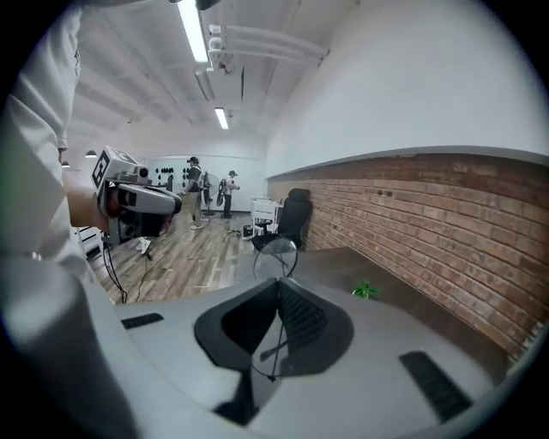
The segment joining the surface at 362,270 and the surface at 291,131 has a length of 7.6 ft.
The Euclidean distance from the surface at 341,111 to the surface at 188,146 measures 17.9 ft.
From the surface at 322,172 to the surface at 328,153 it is 1.1 ft.
